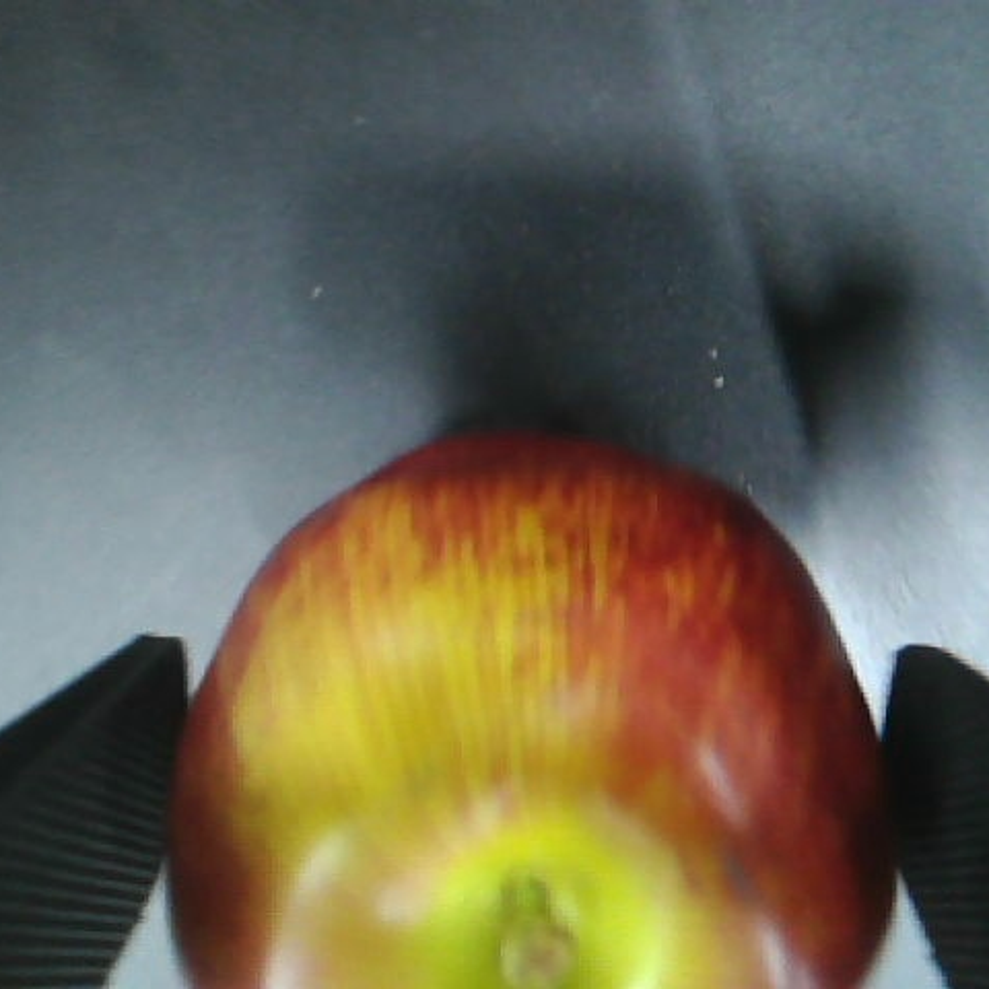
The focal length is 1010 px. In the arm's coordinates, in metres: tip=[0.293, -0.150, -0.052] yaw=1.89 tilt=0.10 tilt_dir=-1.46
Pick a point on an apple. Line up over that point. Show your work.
Apple: pixel (530, 730)
Spot straight below the gripper: (560, 718)
Offset right in the image: about 0.000 m
Offset up in the image: about 0.019 m
Image right, in the arm's axes = (cos(yaw), sin(yaw)) = (cos(1.89), sin(1.89)) = (-0.314, 0.949)
Image up, in the arm's axes = (-sin(yaw), cos(yaw)) = (-0.949, -0.314)
Move = offset right * image right + offset up * image up = 0.000 * (-0.314, 0.949) + 0.019 * (-0.949, -0.314) = (-0.018, -0.006) m
New position = tip + move = (0.293, -0.150) + (-0.018, -0.006) = (0.275, -0.156) m
Distance to move = sqrt((-0.018)^2 + (-0.006)^2) = 0.019 m
Lined up already (within 0.02 m)? 0.019 < 0.02, so yes
